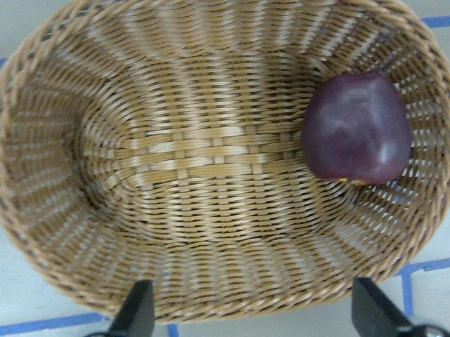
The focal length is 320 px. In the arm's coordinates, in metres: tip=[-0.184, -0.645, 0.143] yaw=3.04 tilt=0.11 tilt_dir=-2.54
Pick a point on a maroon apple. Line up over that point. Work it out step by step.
Maroon apple: pixel (356, 135)
Spot straight below the gripper: (228, 228)
Gap right in the picture ≈ 0.086 m
Gap up in the picture ≈ 0.079 m
Picture right, in the arm's axes = (cos(yaw), sin(yaw)) = (cos(3.04), sin(3.04)) = (-0.995, 0.101)
Picture up, in the arm's axes = (-sin(yaw), cos(yaw)) = (-0.101, -0.995)
Move = gap right × picture right + gap up × picture up = 0.086 × (-0.995, 0.101) + 0.079 × (-0.101, -0.995) = (-0.094, -0.070) m
New position = tip + move = (-0.184, -0.645) + (-0.094, -0.070) = (-0.278, -0.715) m
Distance to move = √((-0.094)² + (-0.070)²) = 0.117 m
Lined up before the move (within 0.02 m)? 0.117 ≥ 0.02, so no
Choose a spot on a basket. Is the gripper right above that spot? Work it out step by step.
Basket: pixel (152, 165)
Spot straight below the gripper: (228, 228)
Gap right in the picture ≈ -0.066 m
Gap up in the picture ≈ 0.060 m
Picture right, in the arm's axes = (cos(yaw), sin(yaw)) = (cos(3.04), sin(3.04)) = (-0.995, 0.101)
Picture up, in the arm's axes = (-sin(yaw), cos(yaw)) = (-0.101, -0.995)
Move = gap right × picture right + gap up × picture up = -0.066 × (-0.995, 0.101) + 0.060 × (-0.101, -0.995) = (0.060, -0.066) m
New position = tip + move = (-0.184, -0.645) + (0.060, -0.066) = (-0.124, -0.711) m
Distance to move = √(0.060² + (-0.066)²) = 0.089 m
Lined up (within 0.02 m)? 0.089 ≥ 0.02, so no
